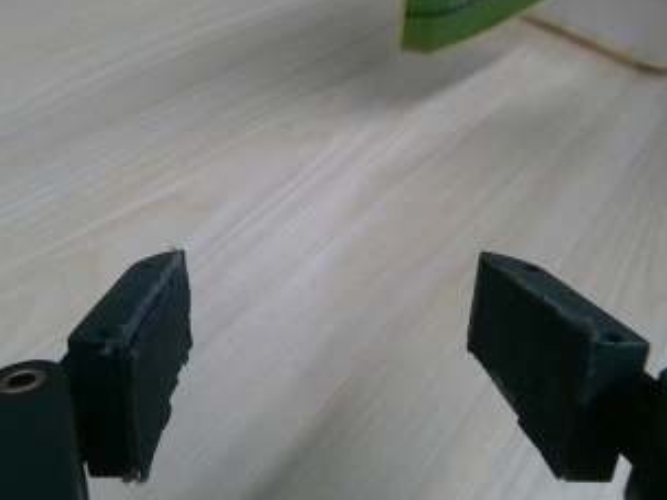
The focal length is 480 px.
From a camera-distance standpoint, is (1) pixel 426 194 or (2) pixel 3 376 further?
(1) pixel 426 194

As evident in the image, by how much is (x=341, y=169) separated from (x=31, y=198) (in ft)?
0.475

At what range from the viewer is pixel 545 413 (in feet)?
0.272

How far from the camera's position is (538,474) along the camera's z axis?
160 millimetres

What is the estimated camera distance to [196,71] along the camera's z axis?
0.278 meters

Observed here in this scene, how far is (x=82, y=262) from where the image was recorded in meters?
0.182

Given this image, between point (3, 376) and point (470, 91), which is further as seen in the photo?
point (470, 91)

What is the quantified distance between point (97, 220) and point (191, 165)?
0.053 meters

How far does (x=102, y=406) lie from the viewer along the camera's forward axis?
65mm

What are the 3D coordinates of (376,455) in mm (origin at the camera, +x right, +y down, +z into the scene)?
(14, 67, 155)

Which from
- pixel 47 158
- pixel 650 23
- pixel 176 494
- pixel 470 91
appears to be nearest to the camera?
pixel 176 494

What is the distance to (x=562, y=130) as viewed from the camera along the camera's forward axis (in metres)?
0.291

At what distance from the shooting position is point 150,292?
79 mm

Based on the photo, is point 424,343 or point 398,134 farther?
point 398,134

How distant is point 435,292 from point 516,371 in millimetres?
110

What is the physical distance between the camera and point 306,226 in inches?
8.37

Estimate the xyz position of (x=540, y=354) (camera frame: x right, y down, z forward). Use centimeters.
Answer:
(3.5, 1.8, 8.3)

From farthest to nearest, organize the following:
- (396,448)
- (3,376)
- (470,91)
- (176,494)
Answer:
(470,91)
(396,448)
(176,494)
(3,376)

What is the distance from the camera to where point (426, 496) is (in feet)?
0.491

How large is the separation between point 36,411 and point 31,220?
166 millimetres

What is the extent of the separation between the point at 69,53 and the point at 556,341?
1.000 feet

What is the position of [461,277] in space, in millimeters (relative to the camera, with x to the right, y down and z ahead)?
(54, 12, 208)
